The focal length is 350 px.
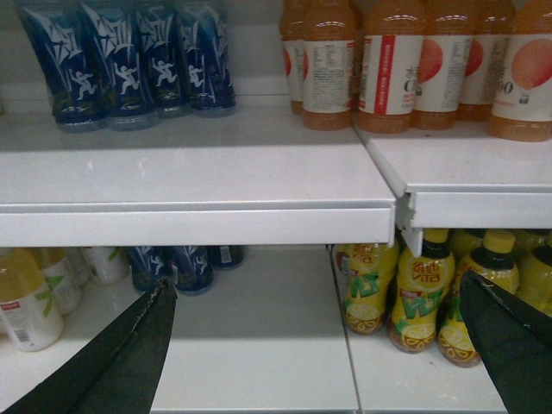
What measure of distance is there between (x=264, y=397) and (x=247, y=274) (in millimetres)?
247

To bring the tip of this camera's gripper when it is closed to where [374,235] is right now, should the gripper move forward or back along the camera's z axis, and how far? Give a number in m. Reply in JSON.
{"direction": "forward", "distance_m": 0.181}

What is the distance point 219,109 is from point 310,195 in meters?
0.29

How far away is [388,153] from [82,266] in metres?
0.56

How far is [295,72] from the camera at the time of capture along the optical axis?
0.48m

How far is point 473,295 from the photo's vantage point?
0.09 meters

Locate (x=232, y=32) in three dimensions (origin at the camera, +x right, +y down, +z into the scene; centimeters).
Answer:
(-7.5, -27.4, 51.5)

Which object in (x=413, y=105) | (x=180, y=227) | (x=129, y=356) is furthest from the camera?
(x=413, y=105)

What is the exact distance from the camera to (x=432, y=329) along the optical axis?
478mm

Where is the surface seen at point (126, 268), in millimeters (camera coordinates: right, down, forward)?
(-294, 100, 650)

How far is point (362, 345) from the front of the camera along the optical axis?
517 millimetres

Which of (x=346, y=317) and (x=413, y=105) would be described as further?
(x=346, y=317)

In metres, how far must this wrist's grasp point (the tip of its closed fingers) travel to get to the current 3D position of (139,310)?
0.05

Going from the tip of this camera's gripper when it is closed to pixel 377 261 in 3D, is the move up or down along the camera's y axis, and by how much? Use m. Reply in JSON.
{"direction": "down", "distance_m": 0.038}

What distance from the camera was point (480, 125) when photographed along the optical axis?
0.44 metres

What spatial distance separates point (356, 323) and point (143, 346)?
47.7 centimetres

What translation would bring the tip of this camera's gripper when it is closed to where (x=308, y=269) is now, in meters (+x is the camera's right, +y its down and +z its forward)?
(0.040, 0.081, 0.569)

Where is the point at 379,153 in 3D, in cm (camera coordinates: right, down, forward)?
(9.8, -6.4, 35.2)

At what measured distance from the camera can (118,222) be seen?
28.4 cm

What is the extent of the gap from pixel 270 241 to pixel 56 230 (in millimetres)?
180

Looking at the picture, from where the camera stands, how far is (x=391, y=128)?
407 mm

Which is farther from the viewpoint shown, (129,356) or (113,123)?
(113,123)

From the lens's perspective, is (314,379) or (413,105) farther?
(314,379)

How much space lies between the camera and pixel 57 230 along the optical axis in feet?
0.95

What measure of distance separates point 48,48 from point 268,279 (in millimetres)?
472

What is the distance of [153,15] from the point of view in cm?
44.9

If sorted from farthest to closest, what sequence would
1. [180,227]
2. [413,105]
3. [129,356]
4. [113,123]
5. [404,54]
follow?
1. [113,123]
2. [413,105]
3. [404,54]
4. [180,227]
5. [129,356]
